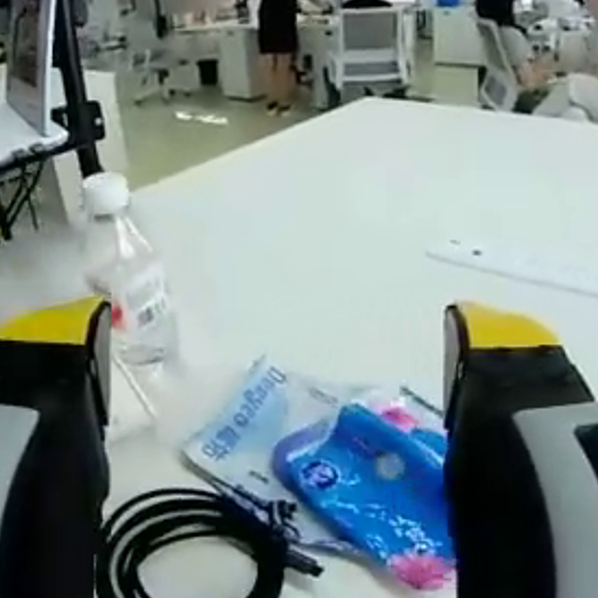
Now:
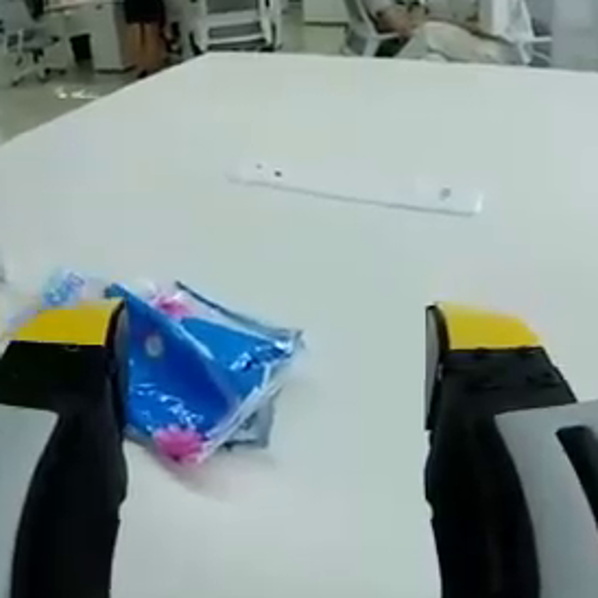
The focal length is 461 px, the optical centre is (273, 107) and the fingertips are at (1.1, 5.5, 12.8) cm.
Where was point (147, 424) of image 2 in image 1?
[379, 549]
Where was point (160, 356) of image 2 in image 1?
[397, 478]
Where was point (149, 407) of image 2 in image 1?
[380, 530]
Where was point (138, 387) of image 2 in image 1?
[365, 508]
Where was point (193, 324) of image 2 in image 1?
[428, 438]
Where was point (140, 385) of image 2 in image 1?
[368, 506]
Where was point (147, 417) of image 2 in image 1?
[378, 542]
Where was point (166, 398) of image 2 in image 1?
[402, 522]
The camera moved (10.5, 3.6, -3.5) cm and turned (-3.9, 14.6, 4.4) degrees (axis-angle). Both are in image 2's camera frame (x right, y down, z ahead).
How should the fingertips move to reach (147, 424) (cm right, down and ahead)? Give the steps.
In image 1: (379, 549)
Lens distortion: too large to triangulate
Depth by eye ~ 21.4 cm
Right of the camera ~ -7.3 cm
Down from the camera ~ 18.5 cm
From the fingertips = (right, down, depth) - fingertips = (-7.3, 18.5, 21.4) - (1.1, 5.5, 12.8) = (-8.4, 13.0, 8.6) cm
Would closing now pinch that exact spot? no
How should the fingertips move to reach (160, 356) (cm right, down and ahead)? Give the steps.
In image 1: (397, 478)
Lens distortion: too large to triangulate
Depth by eye ~ 25.3 cm
Right of the camera ~ -7.1 cm
Down from the camera ~ 15.7 cm
From the fingertips = (right, down, depth) - fingertips = (-7.1, 15.7, 25.3) - (1.1, 5.5, 12.8) = (-8.2, 10.2, 12.5) cm
Would closing now pinch that exact spot? no
